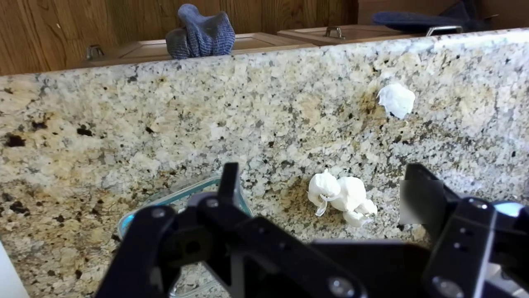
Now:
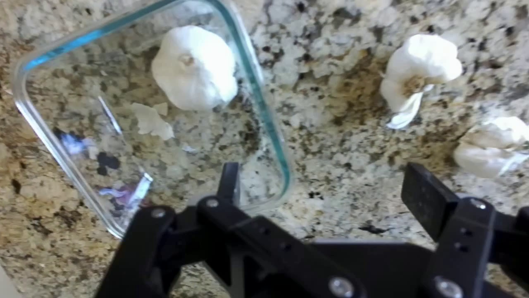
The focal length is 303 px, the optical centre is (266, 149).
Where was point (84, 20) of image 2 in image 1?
[145, 175]
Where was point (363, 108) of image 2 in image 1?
[298, 202]
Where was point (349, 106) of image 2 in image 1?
[291, 202]
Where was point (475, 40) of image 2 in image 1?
[346, 169]
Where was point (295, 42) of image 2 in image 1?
[263, 176]
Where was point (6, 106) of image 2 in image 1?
[82, 225]
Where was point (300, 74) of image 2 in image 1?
[266, 190]
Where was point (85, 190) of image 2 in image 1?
hidden
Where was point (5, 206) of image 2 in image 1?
[65, 288]
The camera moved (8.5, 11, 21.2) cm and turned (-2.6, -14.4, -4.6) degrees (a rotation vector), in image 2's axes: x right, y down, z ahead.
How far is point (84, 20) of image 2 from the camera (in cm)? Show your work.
In image 1: (145, 175)
Lens distortion: small
Without the rotation = (145, 175) rotated by (2.6, 14.4, 4.6) degrees = (226, 154)
Shift in x = 226 - 84 = 142 px
Pixels from centre = 226 - 266 = -40 px
Depth = (focal length * move right - pixels from centre * move ahead) / shift = (303 * 8.5 - (-40) * 21.2) / 142 = (2575.5 - (-848)) / 142 = 3423.5 / 142 = 24.1 cm
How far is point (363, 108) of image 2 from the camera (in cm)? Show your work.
In image 1: (298, 202)
Lens distortion: small
Without the rotation = (298, 202) rotated by (2.6, 14.4, 4.6) degrees = (374, 196)
Shift in y = 196 - 108 = 88 px
Pixels from centre = 196 - 149 = 47 px
Depth = (focal length * move down - pixels from centre * move ahead) / shift = (303 * 11 - 47 * 21.2) / 88 = (3333 - 996.4) / 88 = 2336.6 / 88 = 26.6 cm
